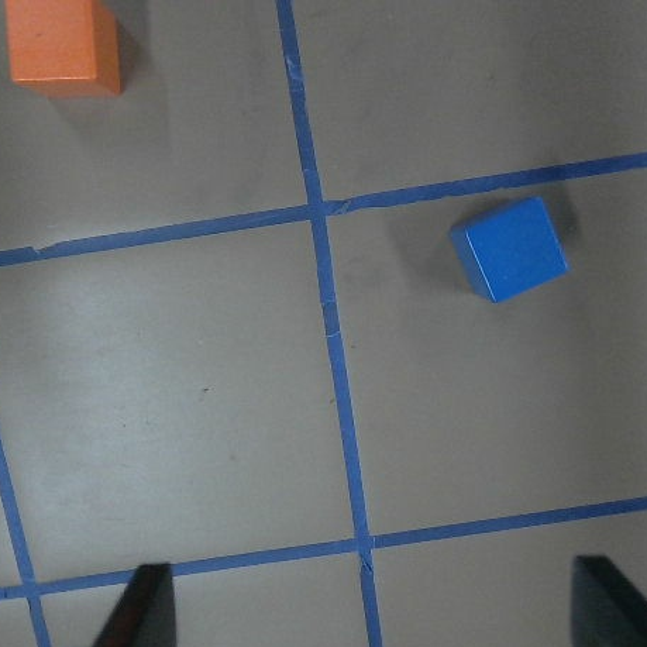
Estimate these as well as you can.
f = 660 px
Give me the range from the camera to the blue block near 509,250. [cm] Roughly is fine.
I'd estimate 39 cm.
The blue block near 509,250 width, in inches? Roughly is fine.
I'd say 2 in.
